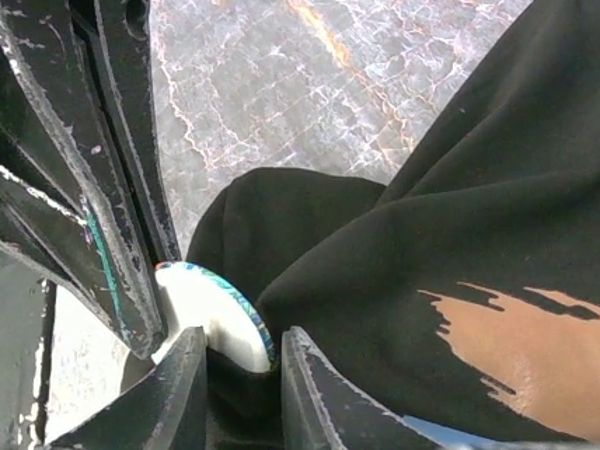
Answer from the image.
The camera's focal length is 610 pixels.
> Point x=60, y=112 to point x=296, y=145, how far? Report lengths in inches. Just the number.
6.5
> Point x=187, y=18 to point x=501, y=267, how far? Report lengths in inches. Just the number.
9.9
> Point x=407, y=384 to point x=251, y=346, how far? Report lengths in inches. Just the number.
1.9
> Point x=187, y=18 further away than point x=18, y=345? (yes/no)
Yes.
